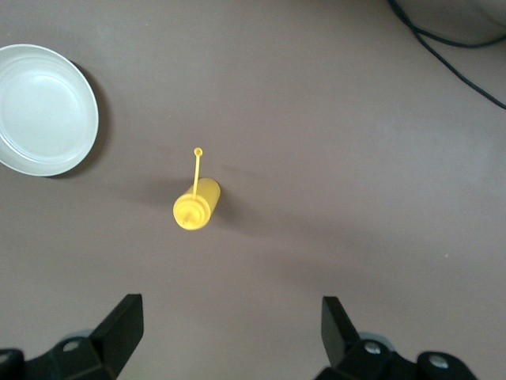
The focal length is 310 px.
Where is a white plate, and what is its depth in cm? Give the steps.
Position in the image: (48, 103)
Opposite edges: (49, 50), (49, 175)
Apparent span = 175 - 50 = 125 px
Physical span ~ 19.4 cm
Distance = focal length * physical span / apparent span = 310 * 19.4 / 125 = 48.1 cm
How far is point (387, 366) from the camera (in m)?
0.10
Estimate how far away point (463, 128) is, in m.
0.51
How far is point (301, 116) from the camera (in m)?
0.51
